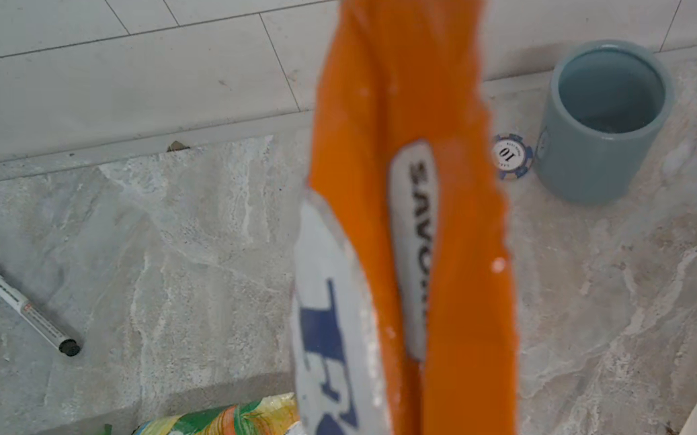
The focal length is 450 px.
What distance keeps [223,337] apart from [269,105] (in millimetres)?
208

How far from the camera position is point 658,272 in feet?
0.918

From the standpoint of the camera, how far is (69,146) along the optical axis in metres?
0.485

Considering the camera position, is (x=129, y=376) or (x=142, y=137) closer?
(x=129, y=376)

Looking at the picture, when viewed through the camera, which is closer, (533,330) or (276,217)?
(533,330)

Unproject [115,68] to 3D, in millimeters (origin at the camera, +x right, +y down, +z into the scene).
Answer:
(-176, -104, 422)

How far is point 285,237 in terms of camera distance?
0.365 m

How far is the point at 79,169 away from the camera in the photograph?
0.448 m

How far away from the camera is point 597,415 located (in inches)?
9.67

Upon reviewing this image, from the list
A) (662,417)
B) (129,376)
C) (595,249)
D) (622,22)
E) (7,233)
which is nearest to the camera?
(662,417)

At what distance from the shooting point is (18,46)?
40.7 centimetres

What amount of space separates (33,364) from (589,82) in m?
0.435

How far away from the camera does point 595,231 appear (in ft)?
1.004

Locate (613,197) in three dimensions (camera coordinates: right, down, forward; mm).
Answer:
(195, -14, 308)

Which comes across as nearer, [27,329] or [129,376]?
[129,376]

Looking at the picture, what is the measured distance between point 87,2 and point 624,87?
37.1 cm

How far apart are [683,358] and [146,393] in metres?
0.365

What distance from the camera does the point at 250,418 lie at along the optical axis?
0.891 feet

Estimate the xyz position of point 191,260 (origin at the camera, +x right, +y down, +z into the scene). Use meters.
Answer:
(-0.116, 0.035, 0.376)

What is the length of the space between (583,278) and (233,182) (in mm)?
285

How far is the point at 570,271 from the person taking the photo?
29.6 centimetres

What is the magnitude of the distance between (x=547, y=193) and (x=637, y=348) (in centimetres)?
12.5

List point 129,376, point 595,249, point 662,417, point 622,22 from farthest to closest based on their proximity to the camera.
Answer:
point 622,22
point 129,376
point 595,249
point 662,417
